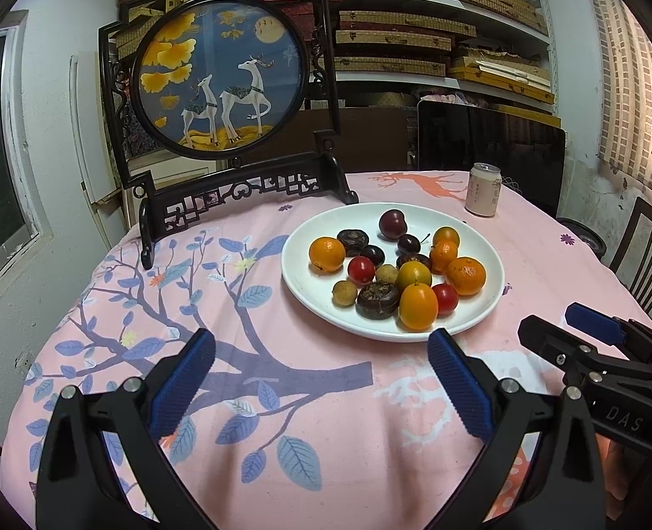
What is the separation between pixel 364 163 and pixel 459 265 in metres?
0.997

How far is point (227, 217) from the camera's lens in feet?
1.471

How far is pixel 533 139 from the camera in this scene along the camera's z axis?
0.998 meters

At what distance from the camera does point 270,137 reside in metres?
0.417

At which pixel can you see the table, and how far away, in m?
(278, 411), 0.178 m

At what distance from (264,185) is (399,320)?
1.137ft

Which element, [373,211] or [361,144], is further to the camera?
[361,144]

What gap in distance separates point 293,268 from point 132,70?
0.397 meters

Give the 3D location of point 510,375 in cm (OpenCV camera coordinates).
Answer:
(16.6, 10.1, 18.0)

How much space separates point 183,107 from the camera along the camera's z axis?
314 millimetres

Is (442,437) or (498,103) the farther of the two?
(498,103)

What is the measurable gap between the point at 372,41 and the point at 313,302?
116.8 cm

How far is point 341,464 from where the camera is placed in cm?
14.3

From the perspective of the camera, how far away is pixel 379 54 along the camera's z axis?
2.989ft

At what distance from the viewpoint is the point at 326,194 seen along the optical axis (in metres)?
0.521

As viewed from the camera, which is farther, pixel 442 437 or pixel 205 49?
pixel 205 49

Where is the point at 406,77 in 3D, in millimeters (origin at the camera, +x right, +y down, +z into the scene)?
(378, -853, 940)

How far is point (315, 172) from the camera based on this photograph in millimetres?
490
